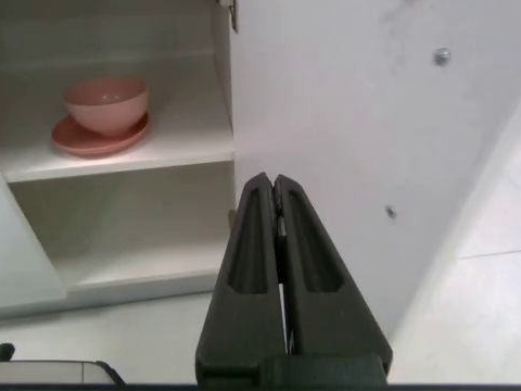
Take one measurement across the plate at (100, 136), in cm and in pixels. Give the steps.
Actual size ≈ 15.3 cm
Opposite edges: (51, 138), (145, 135)
Apparent size = √((145 − 51)² + (138 − 135)²) = 94 px
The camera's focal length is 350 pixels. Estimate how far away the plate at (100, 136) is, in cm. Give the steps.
Depth = focal length × actual size / apparent size = 350 × 15.3 / 94 = 57.0 cm
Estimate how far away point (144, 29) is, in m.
0.853
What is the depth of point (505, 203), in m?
1.004
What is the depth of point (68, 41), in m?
0.834
